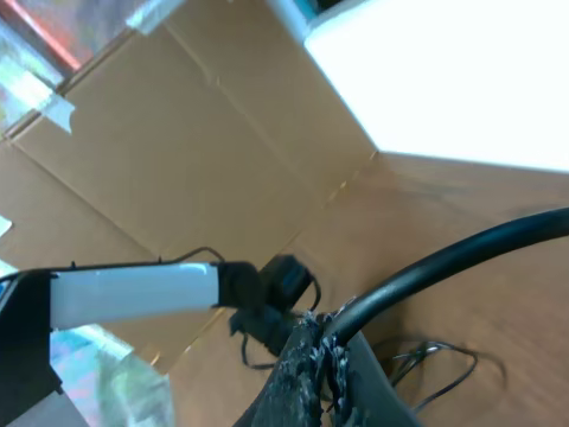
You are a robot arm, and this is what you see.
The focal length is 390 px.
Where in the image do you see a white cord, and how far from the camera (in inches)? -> I can't answer that: there isn't a white cord in the photo.
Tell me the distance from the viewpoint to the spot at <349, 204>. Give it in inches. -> 38.2 inches
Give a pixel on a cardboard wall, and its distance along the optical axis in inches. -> <179, 141>, 34.8 inches
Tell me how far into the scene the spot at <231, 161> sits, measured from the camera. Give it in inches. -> 36.7 inches
